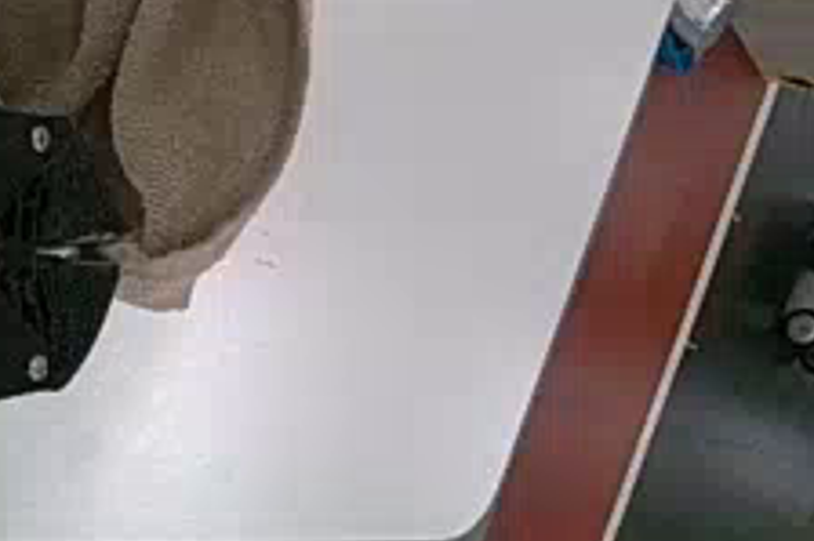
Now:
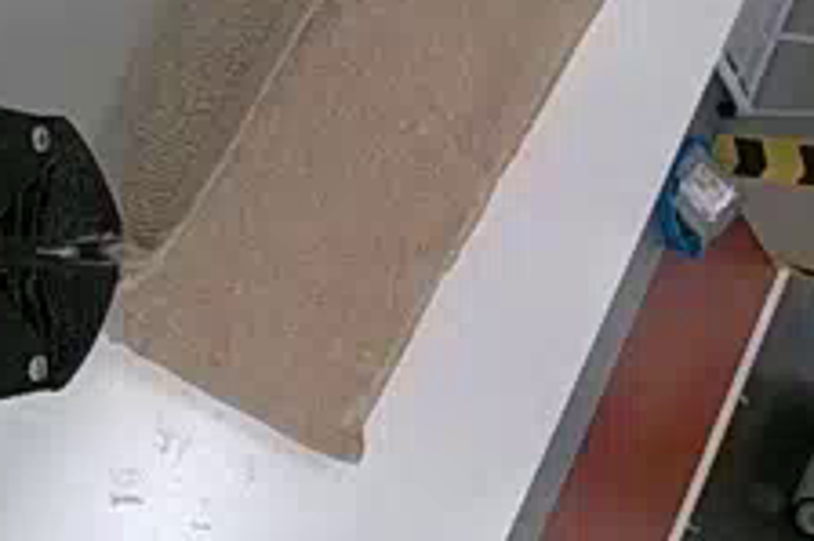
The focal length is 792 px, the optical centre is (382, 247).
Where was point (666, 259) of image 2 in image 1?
[658, 77]
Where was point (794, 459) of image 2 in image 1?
[783, 274]
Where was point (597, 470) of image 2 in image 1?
[600, 295]
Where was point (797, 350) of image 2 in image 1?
[787, 166]
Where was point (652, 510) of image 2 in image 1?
[652, 331]
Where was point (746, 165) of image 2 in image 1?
out of view
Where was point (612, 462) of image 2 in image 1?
[613, 287]
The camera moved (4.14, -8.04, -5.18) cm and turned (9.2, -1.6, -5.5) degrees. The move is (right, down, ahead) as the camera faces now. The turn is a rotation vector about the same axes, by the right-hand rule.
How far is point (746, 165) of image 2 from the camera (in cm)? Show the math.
In image 1: out of view, so can't triangulate
Estimated depth ≈ 232.1 cm
